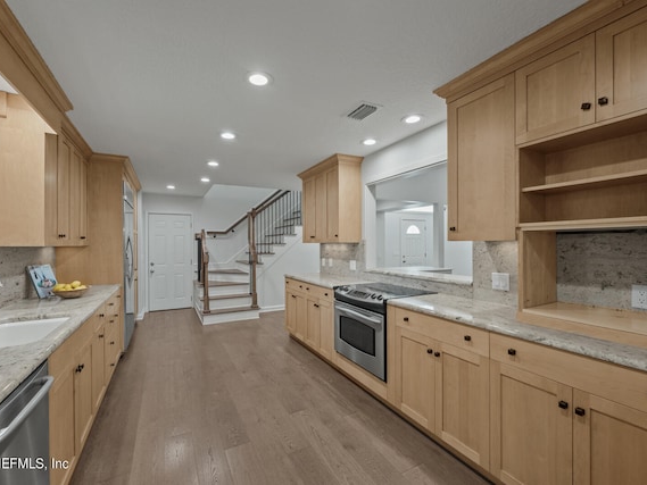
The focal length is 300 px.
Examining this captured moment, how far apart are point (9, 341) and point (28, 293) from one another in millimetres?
991

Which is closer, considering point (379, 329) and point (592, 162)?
point (592, 162)

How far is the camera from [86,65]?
1808 millimetres

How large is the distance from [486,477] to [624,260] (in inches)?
58.2

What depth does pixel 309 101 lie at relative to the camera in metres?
2.37

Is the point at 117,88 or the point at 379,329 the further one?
the point at 379,329

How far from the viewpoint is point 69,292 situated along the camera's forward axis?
255 cm

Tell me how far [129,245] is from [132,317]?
102cm

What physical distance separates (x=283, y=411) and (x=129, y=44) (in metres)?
2.80

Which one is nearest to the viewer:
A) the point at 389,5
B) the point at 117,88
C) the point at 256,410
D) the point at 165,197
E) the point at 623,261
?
the point at 389,5

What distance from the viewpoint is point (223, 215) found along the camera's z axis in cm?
718

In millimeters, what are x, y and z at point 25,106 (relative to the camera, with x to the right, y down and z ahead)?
(-2221, -1017, 2157)

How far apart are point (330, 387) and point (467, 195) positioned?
216 cm

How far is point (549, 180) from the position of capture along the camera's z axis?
1987 millimetres

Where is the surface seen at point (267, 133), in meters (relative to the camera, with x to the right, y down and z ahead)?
(-0.57, -1.10, 3.03)

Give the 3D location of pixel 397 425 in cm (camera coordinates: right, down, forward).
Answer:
(57, 143, 240)

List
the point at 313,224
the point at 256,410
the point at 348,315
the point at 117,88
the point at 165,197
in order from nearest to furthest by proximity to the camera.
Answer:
the point at 117,88, the point at 256,410, the point at 348,315, the point at 313,224, the point at 165,197

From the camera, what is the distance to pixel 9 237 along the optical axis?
2.09m

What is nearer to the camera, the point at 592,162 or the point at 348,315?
the point at 592,162

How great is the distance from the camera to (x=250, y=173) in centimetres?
471

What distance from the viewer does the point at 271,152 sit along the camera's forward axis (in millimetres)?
3665

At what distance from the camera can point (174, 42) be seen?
1642mm

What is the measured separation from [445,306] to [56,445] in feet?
7.98
